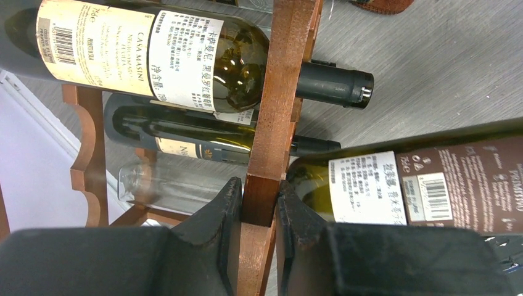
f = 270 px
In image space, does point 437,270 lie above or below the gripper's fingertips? below
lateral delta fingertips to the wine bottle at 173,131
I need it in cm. left by 10.2
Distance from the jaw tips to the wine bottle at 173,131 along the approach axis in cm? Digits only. 13.9
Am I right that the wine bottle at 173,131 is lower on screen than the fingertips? no
